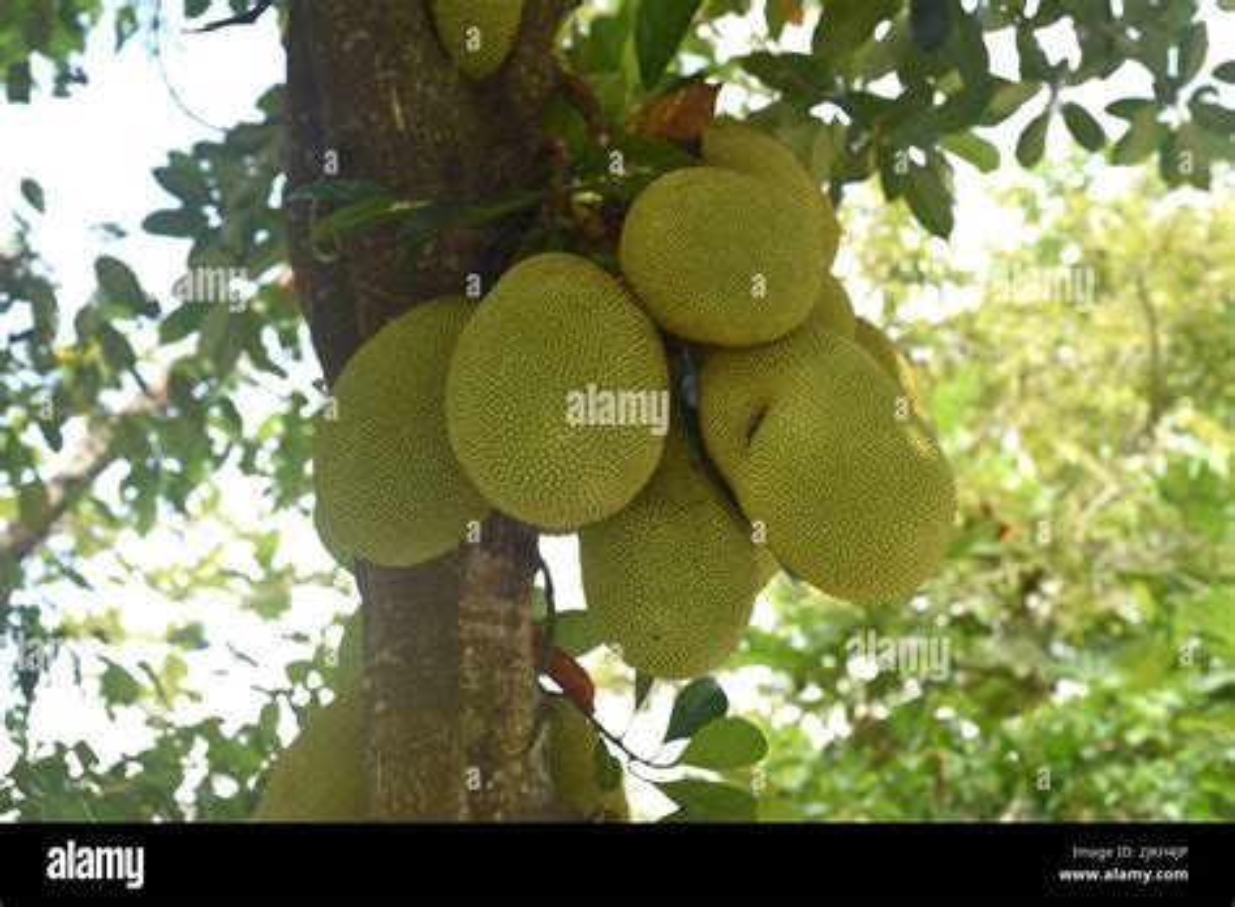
> Guess how far the green leaf located at (709, 801) is from the lens.
8.8 feet
> The cluster of jackfruit located at (639, 436) — depth?
8.3 feet
> Estimate the camera's range to the jackfruit leaf located at (678, 113).
9.1 feet
> How far off is the surface at (444, 332) from whoever took this picture?
8.5 feet
> is the surface at (27, 269) nearer to camera compared to the surface at (647, 619)
Reply YES or NO.
NO
